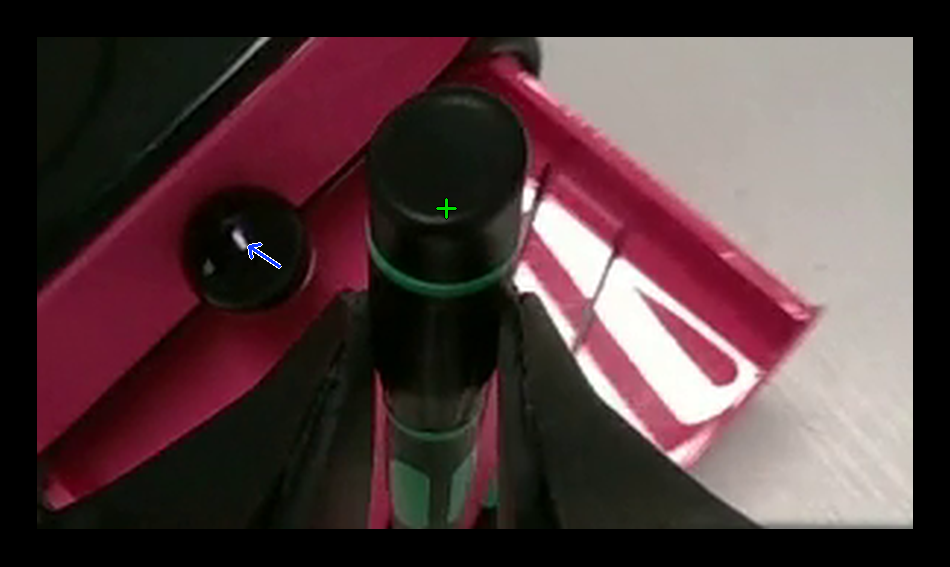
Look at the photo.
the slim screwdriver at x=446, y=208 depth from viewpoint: 11 centimeters
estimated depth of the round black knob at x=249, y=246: 26 centimeters
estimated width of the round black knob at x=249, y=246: 3 centimeters
